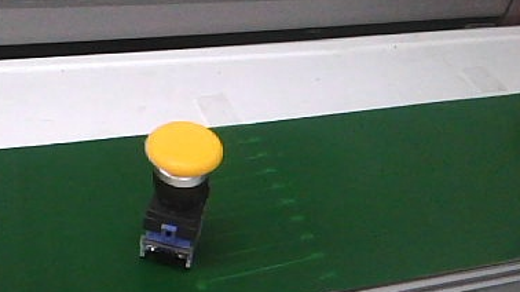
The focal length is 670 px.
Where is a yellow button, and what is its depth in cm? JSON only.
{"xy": [183, 149], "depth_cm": 32.1}
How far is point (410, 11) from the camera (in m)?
0.702
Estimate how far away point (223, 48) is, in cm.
65.6
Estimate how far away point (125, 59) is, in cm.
62.7
